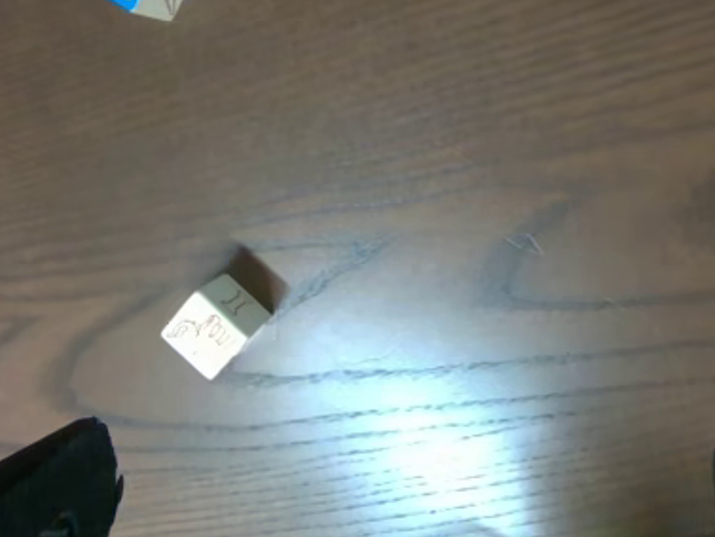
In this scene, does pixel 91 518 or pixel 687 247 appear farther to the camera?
pixel 687 247

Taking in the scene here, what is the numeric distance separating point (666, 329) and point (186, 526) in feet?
0.860

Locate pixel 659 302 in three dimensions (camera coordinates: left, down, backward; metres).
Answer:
(-0.127, 0.014, -0.250)

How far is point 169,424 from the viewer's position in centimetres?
32.6

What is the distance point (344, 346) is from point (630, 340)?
0.419 feet

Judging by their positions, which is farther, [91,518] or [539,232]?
[539,232]

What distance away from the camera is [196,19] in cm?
27.0

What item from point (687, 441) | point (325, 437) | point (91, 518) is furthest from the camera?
point (325, 437)

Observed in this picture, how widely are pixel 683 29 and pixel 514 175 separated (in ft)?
0.279

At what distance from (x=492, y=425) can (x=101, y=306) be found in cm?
20.0

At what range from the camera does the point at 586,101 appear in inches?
9.35

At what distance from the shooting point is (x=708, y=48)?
222mm

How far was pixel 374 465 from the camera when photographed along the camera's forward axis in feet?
0.994

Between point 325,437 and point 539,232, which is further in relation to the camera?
point 325,437

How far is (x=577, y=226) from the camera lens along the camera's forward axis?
0.823ft

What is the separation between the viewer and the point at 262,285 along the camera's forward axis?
29.4 centimetres

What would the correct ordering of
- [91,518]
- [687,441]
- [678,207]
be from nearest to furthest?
[91,518]
[678,207]
[687,441]

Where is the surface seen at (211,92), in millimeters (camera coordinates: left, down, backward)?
(65, -79, -276)

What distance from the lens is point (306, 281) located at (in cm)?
28.8

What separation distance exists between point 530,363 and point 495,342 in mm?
18

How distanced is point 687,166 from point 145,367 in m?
0.269

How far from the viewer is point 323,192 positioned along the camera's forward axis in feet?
0.902

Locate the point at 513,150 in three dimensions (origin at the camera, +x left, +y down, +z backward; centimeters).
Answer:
(-6.5, -4.9, -25.0)
